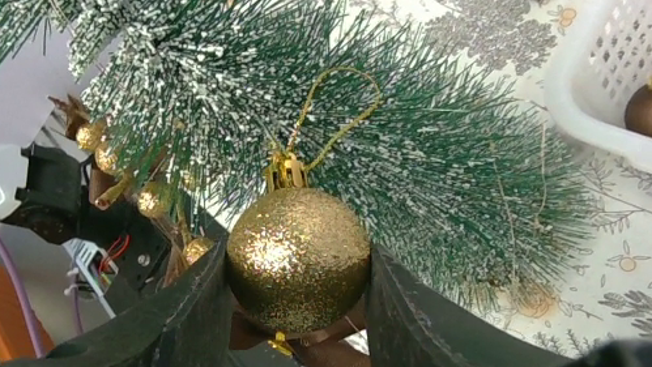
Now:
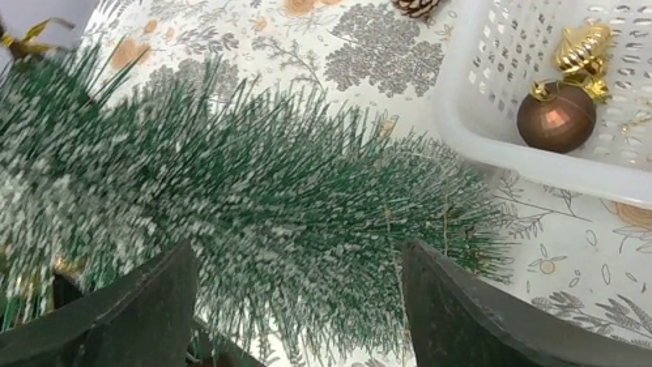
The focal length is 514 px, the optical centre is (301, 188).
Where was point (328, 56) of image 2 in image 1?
[428, 22]
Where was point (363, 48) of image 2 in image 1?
[467, 19]
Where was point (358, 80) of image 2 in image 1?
[456, 50]
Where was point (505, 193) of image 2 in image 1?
[594, 185]
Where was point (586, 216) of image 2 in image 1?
out of view
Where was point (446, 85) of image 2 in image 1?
[564, 61]
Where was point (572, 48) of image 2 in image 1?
out of view
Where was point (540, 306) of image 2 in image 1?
[612, 301]
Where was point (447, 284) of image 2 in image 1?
on the gripper
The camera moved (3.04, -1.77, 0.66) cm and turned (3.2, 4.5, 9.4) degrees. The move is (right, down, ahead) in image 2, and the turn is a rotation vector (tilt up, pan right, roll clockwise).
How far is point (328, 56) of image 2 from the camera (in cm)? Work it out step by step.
In image 1: (428, 22)
Lens distortion: small
Corrected for the turn = (428, 22) rotated by (-3.2, -4.5, -9.4) degrees = (359, 41)
Disparity in x = 359 - 328 = 31 px
Pixels from centre = 359 - 301 = 58 px
Depth = (focal length * move right - pixels from centre * move ahead) / disparity = (514 * 3.04 - 58 * 0.66) / 31 = (1562.56 - 38.28) / 31 = 1524.28 / 31 = 49.2 cm
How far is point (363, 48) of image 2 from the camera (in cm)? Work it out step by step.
In image 1: (467, 19)
Lens distortion: small
Corrected for the turn = (467, 19) rotated by (-3.2, -4.5, -9.4) degrees = (395, 33)
Disparity in x = 395 - 363 = 32 px
Pixels from centre = 395 - 301 = 94 px
Depth = (focal length * move right - pixels from centre * move ahead) / disparity = (514 * 3.04 - 94 * 0.66) / 32 = (1562.56 - 62.04) / 32 = 1500.52 / 32 = 46.9 cm
